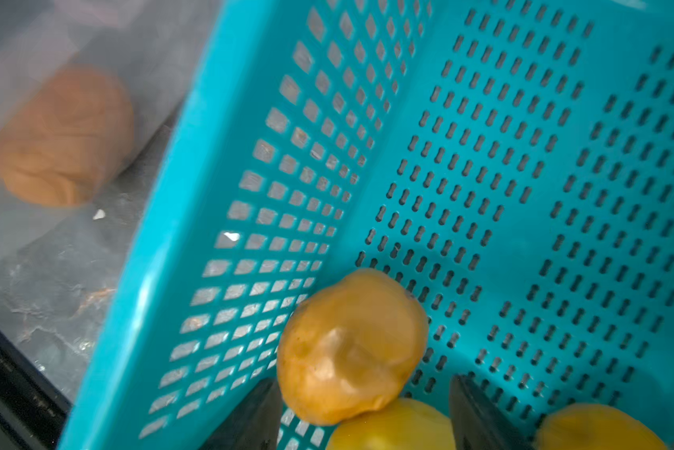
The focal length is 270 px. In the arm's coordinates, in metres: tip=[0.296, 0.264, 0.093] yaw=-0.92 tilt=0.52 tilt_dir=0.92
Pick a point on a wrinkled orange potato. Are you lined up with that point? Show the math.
Wrinkled orange potato: at (354, 335)
Going straight down, the gripper lands at: (375, 359)
Offset right in the image ≈ -0.010 m
Offset up in the image ≈ 0.010 m
Image right, in the arm's axes = (cos(yaw), sin(yaw)) = (cos(-0.92), sin(-0.92)) = (0.606, -0.796)
Image up, in the arm's axes = (-sin(yaw), cos(yaw)) = (0.796, 0.606)
Move = offset right × image right + offset up × image up = -0.010 × (0.606, -0.796) + 0.010 × (0.796, 0.606) = (0.002, 0.014) m
Goal = tip + move = (0.296, 0.264) + (0.002, 0.014) = (0.298, 0.278) m
Length of the move = √(0.002² + 0.014²) = 0.014 m
Lined up (within 0.02 m)? 0.014 < 0.02, so yes
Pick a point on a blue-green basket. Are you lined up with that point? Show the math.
Blue-green basket: at (511, 153)
Going straight down, the gripper lands at: (375, 359)
Offset right in the image ≈ 0.075 m
Offset up in the image ≈ 0.100 m
Image right, in the arm's axes = (cos(yaw), sin(yaw)) = (cos(-0.92), sin(-0.92)) = (0.606, -0.796)
Image up, in the arm's axes = (-sin(yaw), cos(yaw)) = (0.796, 0.606)
Move = offset right × image right + offset up × image up = 0.075 × (0.606, -0.796) + 0.100 × (0.796, 0.606) = (0.125, 0.001) m
Goal = tip + move = (0.296, 0.264) + (0.125, 0.001) = (0.421, 0.265) m
Length of the move = √(0.125² + 0.001²) = 0.125 m
Lined up (within 0.02 m)? 0.125 ≥ 0.02, so no
